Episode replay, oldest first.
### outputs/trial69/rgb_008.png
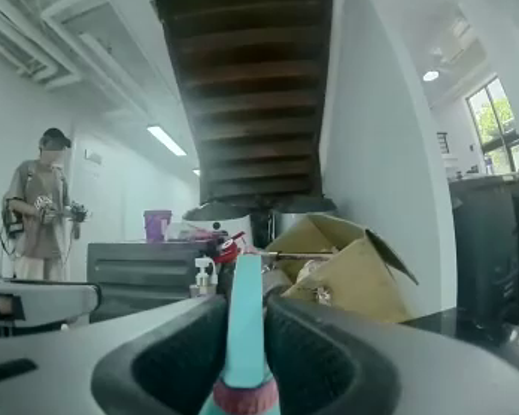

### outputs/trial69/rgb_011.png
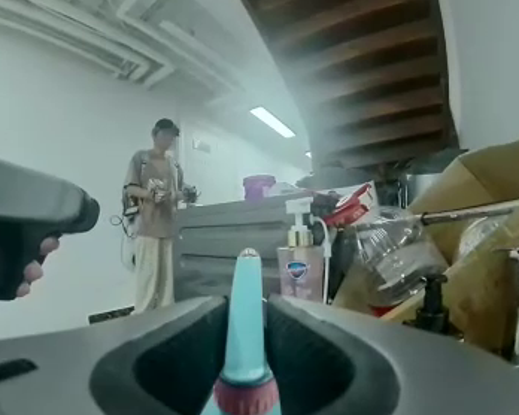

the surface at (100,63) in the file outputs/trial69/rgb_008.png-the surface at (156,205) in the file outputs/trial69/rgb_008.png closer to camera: The surface at (100,63) in the file outputs/trial69/rgb_008.png.
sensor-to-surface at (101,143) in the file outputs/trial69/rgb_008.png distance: 2.29 m.
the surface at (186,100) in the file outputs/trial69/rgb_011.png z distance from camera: 2.36 m.
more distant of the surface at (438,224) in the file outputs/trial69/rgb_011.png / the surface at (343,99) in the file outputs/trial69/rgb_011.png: The surface at (343,99) in the file outputs/trial69/rgb_011.png.
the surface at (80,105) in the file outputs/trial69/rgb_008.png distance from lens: 1.86 m.
